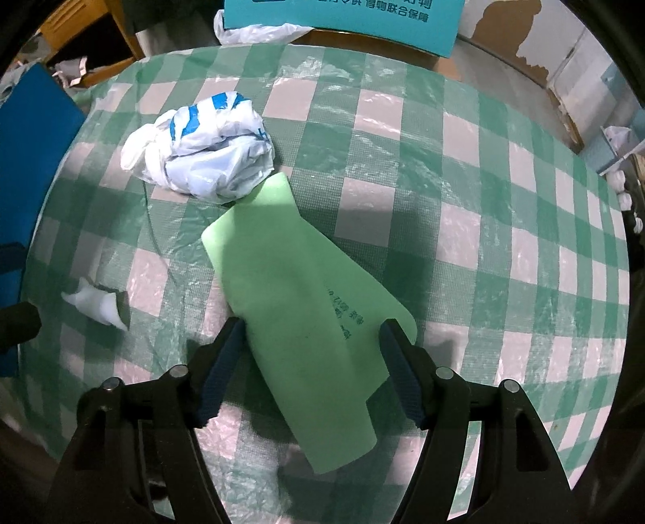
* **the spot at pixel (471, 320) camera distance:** 4.7 in
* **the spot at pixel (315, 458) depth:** 3.8 in
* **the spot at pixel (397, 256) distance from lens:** 5.0 in
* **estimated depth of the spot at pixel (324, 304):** 4.6 in
